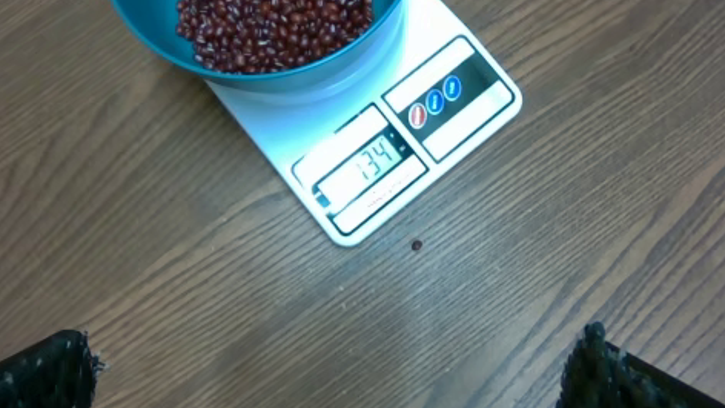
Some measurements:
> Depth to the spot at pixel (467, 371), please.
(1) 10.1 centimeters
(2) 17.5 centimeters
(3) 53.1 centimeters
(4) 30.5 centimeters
(4) 30.5 centimeters
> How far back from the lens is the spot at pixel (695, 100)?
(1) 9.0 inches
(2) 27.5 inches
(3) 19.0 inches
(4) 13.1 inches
(4) 13.1 inches
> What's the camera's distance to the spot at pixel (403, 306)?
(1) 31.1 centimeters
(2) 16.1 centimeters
(1) 31.1 centimeters
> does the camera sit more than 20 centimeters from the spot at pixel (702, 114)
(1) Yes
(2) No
(1) Yes
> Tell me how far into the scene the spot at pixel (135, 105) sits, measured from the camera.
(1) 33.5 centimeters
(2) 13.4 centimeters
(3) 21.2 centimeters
(1) 33.5 centimeters
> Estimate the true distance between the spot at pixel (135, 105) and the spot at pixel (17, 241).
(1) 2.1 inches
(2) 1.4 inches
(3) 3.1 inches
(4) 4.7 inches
(4) 4.7 inches
